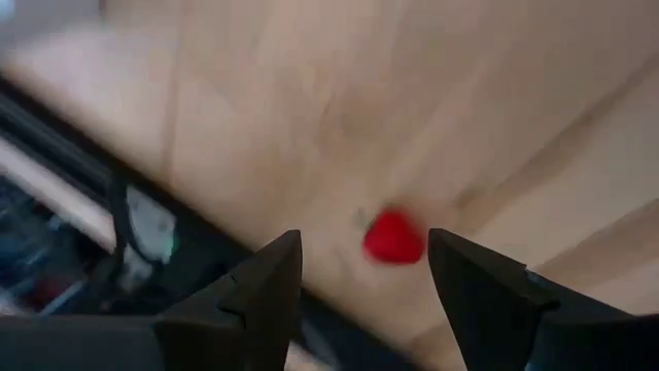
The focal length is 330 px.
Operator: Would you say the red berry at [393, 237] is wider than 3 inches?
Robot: No
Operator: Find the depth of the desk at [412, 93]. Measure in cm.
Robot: The desk at [412, 93] sits 15.9 centimetres from the camera.
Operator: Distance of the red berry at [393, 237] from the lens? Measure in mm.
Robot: The red berry at [393, 237] lies at roughly 188 millimetres from the camera.
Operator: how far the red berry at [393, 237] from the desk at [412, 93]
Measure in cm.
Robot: In the real scene, the red berry at [393, 237] and the desk at [412, 93] are separated by 7.9 centimetres, point to point.
